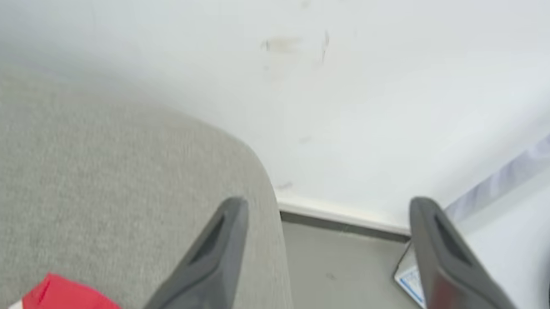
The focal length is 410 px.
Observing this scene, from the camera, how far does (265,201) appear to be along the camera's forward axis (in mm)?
365

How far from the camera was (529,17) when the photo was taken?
0.50m

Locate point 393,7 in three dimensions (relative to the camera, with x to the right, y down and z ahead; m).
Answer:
(0.142, -0.177, 0.489)

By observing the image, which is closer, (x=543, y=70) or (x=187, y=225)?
(x=187, y=225)

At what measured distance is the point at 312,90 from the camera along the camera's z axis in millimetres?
582

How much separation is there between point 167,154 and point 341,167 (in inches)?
16.82

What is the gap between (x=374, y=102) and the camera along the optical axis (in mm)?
600

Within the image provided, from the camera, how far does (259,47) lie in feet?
1.73

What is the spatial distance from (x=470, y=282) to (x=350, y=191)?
2.314 ft

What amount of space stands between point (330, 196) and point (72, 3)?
501 mm

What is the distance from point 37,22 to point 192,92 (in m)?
0.18

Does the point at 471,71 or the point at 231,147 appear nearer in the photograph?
the point at 231,147

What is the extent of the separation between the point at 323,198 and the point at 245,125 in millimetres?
242

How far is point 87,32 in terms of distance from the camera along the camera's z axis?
50.4 centimetres

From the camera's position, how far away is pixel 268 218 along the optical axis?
0.35 m

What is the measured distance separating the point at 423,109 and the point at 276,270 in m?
0.40

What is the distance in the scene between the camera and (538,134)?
26.04 inches

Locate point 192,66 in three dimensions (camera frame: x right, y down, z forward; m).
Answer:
(-0.104, -0.113, 0.546)

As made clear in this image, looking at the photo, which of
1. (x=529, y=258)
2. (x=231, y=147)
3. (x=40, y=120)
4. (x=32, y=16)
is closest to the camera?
(x=40, y=120)

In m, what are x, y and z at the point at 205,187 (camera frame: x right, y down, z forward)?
(-0.055, 0.027, 0.336)

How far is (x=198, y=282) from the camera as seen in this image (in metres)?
0.08

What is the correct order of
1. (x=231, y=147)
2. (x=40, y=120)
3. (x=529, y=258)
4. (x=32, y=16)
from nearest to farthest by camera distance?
(x=40, y=120), (x=231, y=147), (x=32, y=16), (x=529, y=258)

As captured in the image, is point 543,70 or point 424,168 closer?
point 543,70
